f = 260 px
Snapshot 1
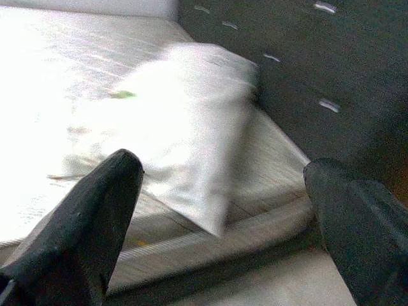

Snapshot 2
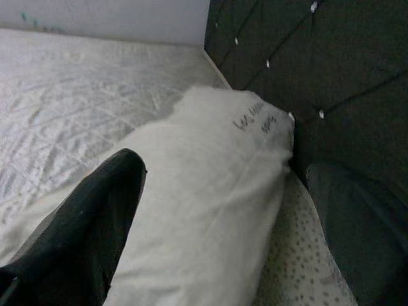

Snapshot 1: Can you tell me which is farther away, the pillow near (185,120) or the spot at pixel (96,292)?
the pillow near (185,120)
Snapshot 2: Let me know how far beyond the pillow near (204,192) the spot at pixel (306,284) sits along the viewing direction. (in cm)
about 7.5 centimeters
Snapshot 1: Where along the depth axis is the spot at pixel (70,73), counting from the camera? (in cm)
about 84.6 centimeters
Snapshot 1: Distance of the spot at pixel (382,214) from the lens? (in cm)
about 6.5 centimeters
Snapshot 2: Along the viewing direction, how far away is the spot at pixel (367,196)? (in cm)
about 7.1 centimeters
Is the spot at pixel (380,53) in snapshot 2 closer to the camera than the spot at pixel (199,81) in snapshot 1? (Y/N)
Y
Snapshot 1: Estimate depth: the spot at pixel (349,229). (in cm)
about 7.7 centimeters
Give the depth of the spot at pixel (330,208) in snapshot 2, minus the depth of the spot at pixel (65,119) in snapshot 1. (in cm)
-57.5 centimeters
